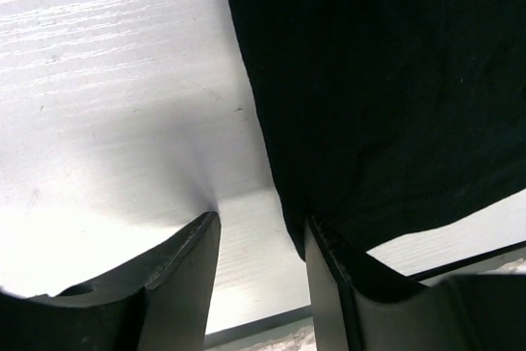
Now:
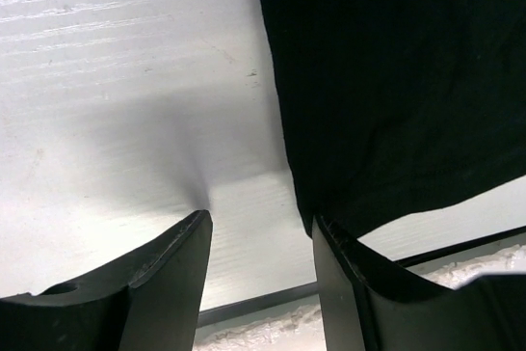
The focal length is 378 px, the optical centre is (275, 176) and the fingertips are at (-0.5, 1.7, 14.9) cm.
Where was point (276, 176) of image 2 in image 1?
[270, 197]
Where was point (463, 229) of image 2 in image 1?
[464, 246]
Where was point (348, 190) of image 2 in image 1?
[340, 212]
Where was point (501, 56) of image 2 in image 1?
[485, 77]
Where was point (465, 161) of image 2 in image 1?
[457, 181]
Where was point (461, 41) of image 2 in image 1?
[443, 66]
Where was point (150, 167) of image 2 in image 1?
[151, 190]
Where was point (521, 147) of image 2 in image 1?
[514, 163]
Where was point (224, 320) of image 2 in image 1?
[227, 343]
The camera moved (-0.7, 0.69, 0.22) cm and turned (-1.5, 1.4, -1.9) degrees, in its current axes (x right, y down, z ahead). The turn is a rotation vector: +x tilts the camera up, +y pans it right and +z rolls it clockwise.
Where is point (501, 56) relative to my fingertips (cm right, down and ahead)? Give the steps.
Match in image 1: (485, 77)
Lens distortion: small
Corrected for the turn = (485, 77) rotated by (1.5, -1.4, 1.9) degrees = (478, 75)
Disparity in x = 478 − 501 = -23 px
Pixels from centre = 478 − 275 = 203 px
Depth = (focal length × move right − pixels from centre × move ahead) / disparity = (378 × (-0.7) − 203 × 0.22) / (-23) = (-264.6 − 44.66) / (-23) = -309.26 / (-23) = 13.4 cm
Right of the camera ≈ 8.1 cm
Down from the camera ≈ -4.4 cm
From the fingertips = (right, down, depth) − fingertips = (8.1, -4.4, 13.4) − (-0.5, 1.7, 14.9) = (8.6, -6.1, -1.5) cm
Between the fingers? no
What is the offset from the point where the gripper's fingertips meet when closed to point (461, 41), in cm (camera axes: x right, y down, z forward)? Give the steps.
Match in image 1: (443, 66)
Lens distortion: small
Corrected for the turn = (443, 66) rotated by (1.5, -1.4, 1.9) degrees = (437, 62)
Disparity in x = 437 − 461 = -24 px
Pixels from centre = 437 − 275 = 162 px
Depth = (focal length × move right − pixels from centre × move ahead) / disparity = (378 × (-0.7) − 162 × 0.22) / (-24) = (-264.6 − 35.64) / (-24) = -300.24 / (-24) = 12.5 cm
Right of the camera = (x − centre x) × depth / focal length = (461 − 275) × 12.5 / 378 = 6.2 cm
Down from the camera = (y − centre y) × depth / focal length = (41 − 176) × 12.5 / 378 = -4.5 cm
From the fingertips = (right, down, depth) − fingertips = (6.2, -4.5, 12.5) − (-0.5, 1.7, 14.9) = (6.7, -6.2, -2.4) cm
Between the fingers? no
